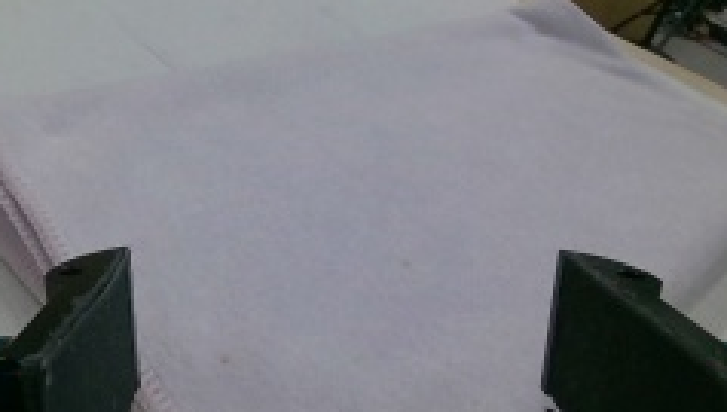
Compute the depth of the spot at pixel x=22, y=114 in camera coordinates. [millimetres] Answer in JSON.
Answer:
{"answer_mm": 201}
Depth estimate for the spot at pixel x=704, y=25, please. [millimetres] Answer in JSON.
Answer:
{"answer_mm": 2980}
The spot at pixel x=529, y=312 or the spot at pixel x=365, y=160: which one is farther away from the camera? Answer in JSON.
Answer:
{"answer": "spot at pixel x=365, y=160"}
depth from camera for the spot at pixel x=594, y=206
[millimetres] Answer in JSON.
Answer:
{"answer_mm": 278}
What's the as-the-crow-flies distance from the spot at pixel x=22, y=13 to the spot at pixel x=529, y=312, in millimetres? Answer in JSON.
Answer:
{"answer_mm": 263}
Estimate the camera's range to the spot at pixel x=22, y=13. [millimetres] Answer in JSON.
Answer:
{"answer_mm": 303}
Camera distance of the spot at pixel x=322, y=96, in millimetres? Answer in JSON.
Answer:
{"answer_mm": 280}
